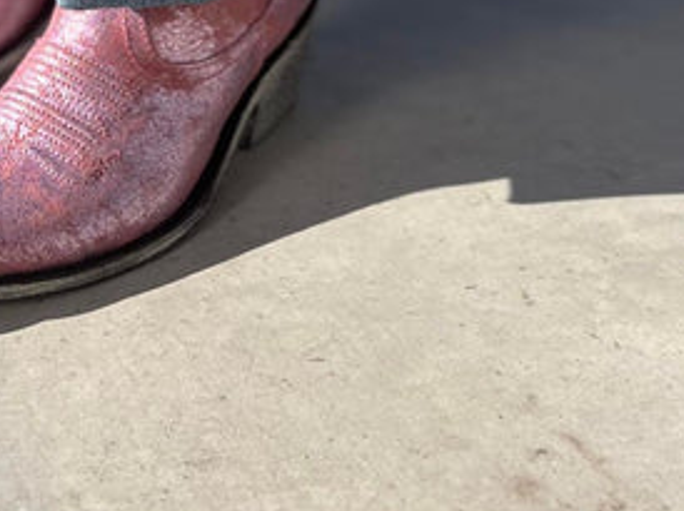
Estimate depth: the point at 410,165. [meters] 1.281
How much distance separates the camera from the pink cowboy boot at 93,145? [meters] 1.214
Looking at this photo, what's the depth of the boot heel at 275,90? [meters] 1.303
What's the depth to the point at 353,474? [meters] 1.055
